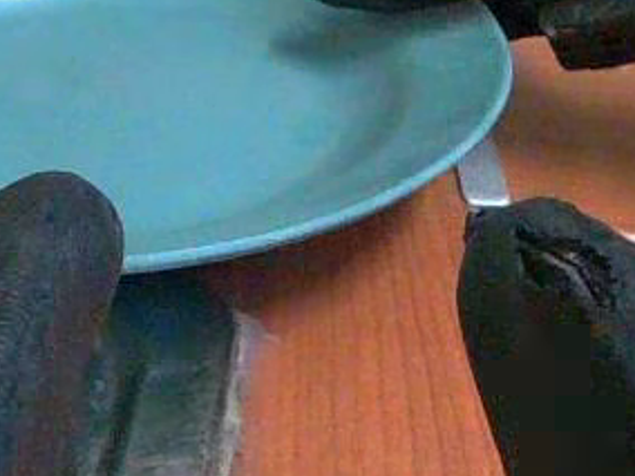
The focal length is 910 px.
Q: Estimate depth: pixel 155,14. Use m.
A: about 0.325 m
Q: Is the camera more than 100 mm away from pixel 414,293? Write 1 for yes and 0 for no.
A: 1
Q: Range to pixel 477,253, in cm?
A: about 9.9 cm
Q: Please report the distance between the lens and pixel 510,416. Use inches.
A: about 3.6 in
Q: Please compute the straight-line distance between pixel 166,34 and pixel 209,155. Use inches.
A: about 3.1 in
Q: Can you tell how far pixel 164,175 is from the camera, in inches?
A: about 9.7 in
